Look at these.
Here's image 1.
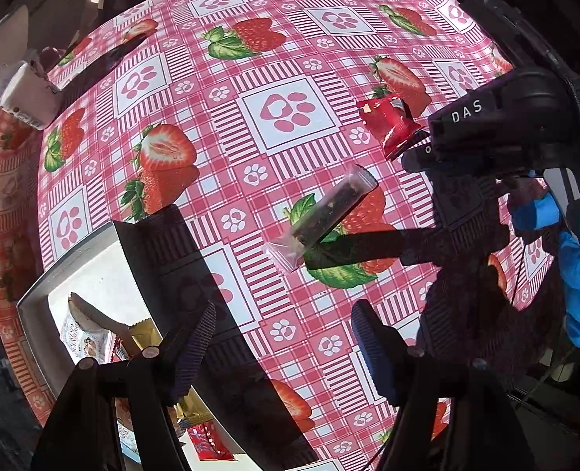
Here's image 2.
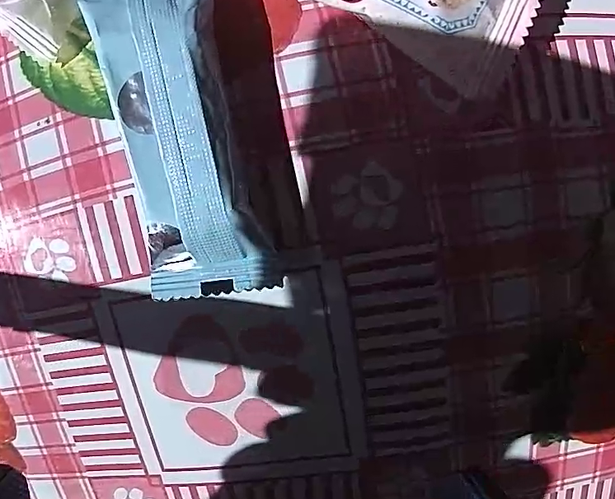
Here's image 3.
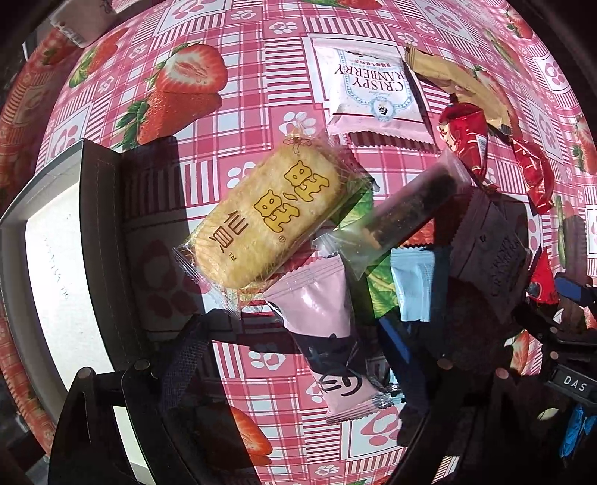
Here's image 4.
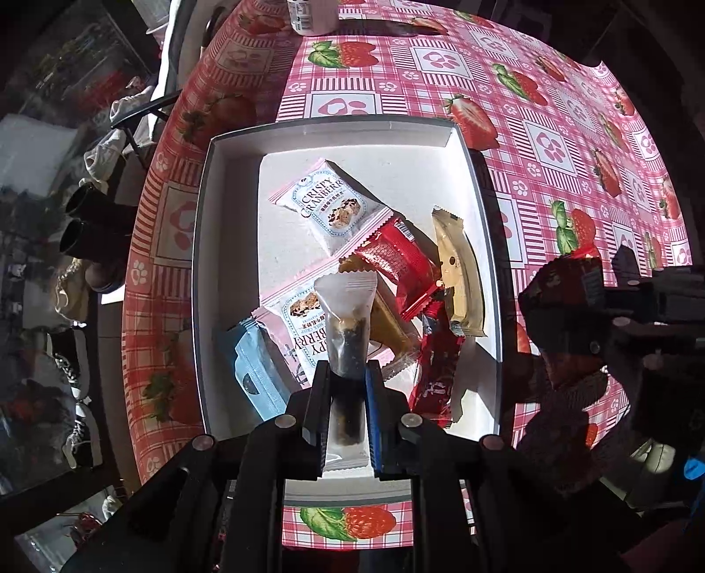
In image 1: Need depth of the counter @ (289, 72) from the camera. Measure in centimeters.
19.8

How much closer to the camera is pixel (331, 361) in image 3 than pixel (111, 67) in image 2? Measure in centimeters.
2.0

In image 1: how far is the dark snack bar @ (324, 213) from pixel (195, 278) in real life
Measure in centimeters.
11.1

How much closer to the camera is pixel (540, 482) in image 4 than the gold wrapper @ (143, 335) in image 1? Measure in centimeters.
10.7

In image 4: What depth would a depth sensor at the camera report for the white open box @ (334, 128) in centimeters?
18.9

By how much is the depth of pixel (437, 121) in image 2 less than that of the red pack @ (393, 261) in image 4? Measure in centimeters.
4.5

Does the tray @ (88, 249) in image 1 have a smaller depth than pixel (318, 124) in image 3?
No.

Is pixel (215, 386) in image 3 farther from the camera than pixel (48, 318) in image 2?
No.

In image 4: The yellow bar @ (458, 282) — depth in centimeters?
17.1

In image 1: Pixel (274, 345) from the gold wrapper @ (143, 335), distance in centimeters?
10.5

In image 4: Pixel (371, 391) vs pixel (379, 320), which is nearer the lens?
pixel (371, 391)

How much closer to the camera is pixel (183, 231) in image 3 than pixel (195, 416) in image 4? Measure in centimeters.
7.6

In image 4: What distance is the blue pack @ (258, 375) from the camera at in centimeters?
17.8

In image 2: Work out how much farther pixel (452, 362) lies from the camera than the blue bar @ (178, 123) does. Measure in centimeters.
2.3

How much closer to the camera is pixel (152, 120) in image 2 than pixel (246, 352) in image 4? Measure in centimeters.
6.0

